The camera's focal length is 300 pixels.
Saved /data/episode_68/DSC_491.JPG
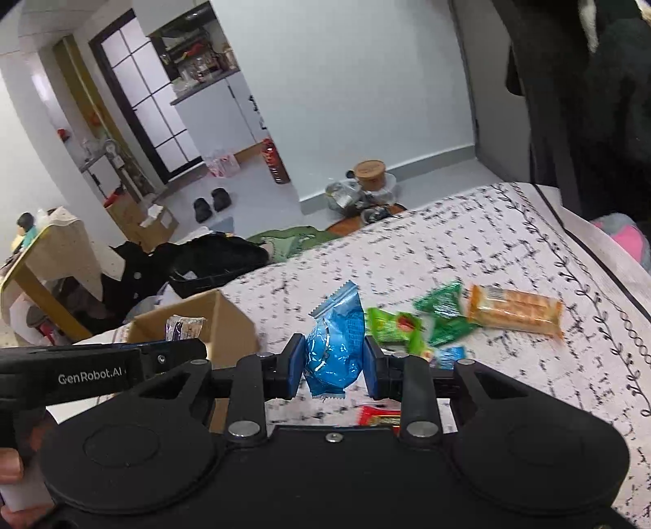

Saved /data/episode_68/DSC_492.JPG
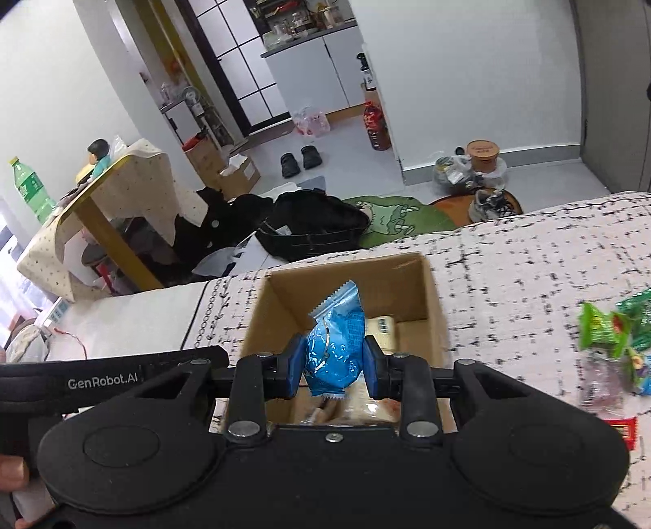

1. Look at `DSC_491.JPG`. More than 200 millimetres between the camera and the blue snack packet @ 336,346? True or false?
false
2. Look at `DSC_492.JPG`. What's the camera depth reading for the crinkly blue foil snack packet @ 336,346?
That's 129 millimetres.
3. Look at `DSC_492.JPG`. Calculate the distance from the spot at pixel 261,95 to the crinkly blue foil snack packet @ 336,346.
~3100 millimetres
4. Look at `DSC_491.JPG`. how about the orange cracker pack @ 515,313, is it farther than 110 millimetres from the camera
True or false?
true
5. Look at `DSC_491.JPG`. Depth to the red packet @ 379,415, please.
The camera is 251 millimetres from the red packet @ 379,415.
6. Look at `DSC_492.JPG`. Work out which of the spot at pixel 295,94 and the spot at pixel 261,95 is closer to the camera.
The spot at pixel 295,94.
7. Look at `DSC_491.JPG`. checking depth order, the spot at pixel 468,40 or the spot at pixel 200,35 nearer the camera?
Pretty sure it's the spot at pixel 468,40.
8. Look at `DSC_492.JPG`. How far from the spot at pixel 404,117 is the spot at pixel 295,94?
approx 1392 millimetres
